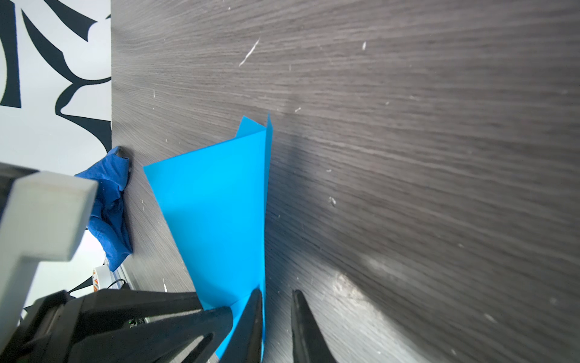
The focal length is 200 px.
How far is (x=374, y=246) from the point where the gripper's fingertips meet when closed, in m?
0.05

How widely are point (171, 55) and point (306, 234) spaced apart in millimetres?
233

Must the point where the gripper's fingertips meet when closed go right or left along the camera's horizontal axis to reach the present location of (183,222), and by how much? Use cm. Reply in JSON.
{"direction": "left", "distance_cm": 5.4}

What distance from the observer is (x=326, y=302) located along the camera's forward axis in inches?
4.51

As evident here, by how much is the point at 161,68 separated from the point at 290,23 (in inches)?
7.77

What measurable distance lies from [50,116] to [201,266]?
540mm

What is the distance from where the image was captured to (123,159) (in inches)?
13.12

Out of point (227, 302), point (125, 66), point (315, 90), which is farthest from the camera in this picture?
point (125, 66)

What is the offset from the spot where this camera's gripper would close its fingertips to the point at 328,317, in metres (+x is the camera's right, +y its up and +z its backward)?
(0.029, -0.020, -0.020)

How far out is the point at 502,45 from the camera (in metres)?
0.07

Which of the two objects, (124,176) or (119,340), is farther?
(124,176)

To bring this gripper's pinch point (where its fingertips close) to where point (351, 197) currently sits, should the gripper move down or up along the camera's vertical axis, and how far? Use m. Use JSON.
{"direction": "up", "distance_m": 0.043}

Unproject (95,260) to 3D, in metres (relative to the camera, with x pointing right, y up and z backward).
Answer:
(-0.504, -0.199, -0.558)

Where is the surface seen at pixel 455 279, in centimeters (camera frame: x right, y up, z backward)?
(6.8, -3.4, -7.7)

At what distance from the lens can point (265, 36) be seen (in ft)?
0.43

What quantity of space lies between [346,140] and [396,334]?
8.7cm

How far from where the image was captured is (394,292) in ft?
0.30

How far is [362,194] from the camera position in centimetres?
9.8

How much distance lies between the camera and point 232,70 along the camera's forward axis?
157 mm

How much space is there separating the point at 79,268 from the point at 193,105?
0.62 meters

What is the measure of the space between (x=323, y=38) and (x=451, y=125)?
72 mm

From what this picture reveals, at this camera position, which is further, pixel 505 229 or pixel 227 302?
pixel 227 302

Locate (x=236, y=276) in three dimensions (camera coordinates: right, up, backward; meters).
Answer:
(-0.028, -0.058, -0.135)

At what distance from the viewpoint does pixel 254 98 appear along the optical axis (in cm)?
14.3

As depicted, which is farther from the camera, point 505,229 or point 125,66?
point 125,66

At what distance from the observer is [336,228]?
0.11 metres

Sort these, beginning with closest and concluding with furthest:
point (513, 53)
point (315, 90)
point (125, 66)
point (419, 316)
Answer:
point (513, 53), point (419, 316), point (315, 90), point (125, 66)
